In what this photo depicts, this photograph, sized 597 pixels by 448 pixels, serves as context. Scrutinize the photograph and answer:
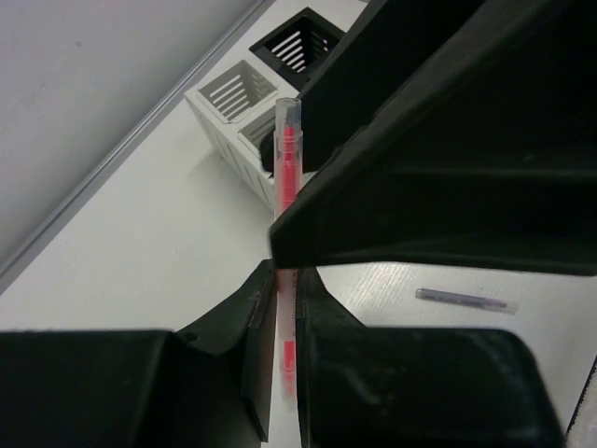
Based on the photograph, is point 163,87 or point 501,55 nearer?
point 501,55

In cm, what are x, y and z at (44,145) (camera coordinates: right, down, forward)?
(-39.1, -12.8, 54.8)

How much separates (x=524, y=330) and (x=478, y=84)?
0.458m

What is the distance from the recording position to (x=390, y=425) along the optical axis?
29mm

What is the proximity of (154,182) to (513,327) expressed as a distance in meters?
0.540

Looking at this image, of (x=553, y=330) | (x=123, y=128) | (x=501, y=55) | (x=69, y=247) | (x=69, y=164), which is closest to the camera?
(x=501, y=55)

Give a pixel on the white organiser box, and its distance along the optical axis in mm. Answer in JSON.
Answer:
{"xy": [224, 140], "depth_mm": 448}

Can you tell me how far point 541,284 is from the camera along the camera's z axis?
17.66 inches

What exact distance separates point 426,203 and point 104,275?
54.3 centimetres

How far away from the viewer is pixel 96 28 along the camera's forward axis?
53.0 cm

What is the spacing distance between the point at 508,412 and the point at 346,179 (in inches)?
2.11

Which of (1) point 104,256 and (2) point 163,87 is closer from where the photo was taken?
(1) point 104,256

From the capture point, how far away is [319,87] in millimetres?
120

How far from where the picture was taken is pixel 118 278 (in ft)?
1.691

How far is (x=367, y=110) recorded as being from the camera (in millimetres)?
126

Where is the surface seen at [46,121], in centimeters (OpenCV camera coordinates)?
(-37.9, -15.9, 53.5)

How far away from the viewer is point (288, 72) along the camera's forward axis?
46.0cm

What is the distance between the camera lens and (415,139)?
0.072 meters
